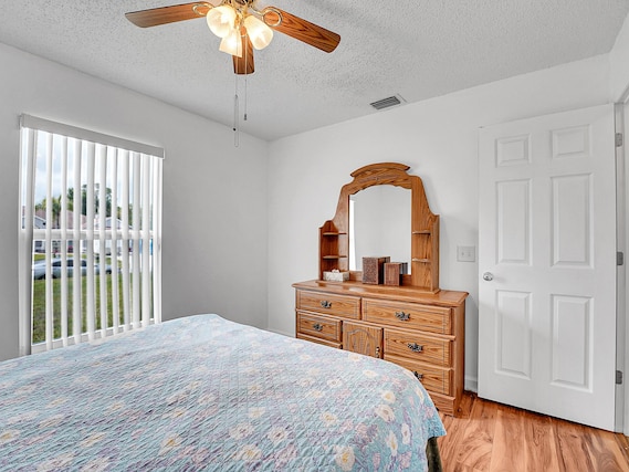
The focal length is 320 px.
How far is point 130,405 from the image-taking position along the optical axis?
3.59 feet

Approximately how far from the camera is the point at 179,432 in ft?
3.07

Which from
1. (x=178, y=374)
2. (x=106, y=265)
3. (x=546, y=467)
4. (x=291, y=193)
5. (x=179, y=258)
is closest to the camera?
(x=178, y=374)

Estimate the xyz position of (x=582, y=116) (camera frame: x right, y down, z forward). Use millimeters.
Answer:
(1755, -783, 2037)

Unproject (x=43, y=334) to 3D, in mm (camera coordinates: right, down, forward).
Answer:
(-1870, 680, 2251)

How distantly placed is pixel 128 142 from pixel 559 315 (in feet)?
11.4

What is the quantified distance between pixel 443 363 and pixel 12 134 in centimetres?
327

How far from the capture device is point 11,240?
83.2 inches

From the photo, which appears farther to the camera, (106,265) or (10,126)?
(106,265)

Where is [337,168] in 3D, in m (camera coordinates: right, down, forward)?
(0.25, -0.72, 3.40)

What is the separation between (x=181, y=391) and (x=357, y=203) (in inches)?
94.9

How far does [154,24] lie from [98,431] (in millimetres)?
1627

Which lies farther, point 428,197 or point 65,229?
point 428,197

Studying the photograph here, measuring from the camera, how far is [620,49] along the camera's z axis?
1.88 meters

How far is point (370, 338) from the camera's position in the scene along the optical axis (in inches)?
100

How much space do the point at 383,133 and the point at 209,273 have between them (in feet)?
7.34

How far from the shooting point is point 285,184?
12.5 ft

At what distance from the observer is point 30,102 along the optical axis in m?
2.19

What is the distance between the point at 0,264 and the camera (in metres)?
2.07

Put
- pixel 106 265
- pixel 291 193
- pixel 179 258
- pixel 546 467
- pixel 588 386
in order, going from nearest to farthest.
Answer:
1. pixel 546 467
2. pixel 588 386
3. pixel 106 265
4. pixel 179 258
5. pixel 291 193

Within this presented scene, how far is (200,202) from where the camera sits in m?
3.22

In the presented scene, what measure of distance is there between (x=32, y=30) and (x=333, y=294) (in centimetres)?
267

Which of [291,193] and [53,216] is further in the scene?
[291,193]
